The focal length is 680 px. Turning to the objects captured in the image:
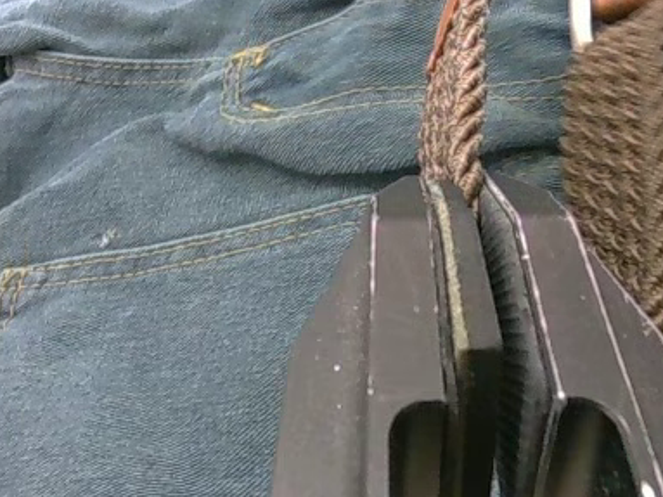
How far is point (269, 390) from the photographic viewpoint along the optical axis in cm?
18.4

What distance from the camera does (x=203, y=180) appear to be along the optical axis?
9.17 inches

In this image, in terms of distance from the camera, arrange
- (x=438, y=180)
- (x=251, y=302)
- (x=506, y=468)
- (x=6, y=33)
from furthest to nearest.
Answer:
(x=6, y=33)
(x=251, y=302)
(x=438, y=180)
(x=506, y=468)

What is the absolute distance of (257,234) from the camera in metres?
0.211

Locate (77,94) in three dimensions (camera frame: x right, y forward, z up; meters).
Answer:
(-0.105, 0.289, 0.064)

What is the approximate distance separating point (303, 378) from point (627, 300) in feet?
0.107

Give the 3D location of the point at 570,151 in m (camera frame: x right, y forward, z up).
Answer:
(0.044, 0.120, 0.018)

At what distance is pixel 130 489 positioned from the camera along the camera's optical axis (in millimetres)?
193

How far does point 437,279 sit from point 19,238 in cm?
23.6

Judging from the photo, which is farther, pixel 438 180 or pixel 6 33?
pixel 6 33

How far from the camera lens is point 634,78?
11.1cm

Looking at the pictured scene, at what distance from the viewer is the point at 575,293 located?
0.216 feet

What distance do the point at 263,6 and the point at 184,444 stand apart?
15.7cm

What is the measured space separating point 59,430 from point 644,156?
7.24 inches

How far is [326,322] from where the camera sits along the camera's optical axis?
0.067m

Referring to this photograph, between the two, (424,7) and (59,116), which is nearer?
(424,7)

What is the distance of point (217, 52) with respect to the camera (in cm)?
26.0

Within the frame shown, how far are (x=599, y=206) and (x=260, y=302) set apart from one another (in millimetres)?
114

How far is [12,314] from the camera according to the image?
0.824ft

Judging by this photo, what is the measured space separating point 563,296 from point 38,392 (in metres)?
0.201

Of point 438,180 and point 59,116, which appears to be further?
point 59,116

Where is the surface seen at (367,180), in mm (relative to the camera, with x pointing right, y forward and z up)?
(10, 195, 20)

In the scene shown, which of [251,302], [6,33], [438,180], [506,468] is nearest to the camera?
[506,468]
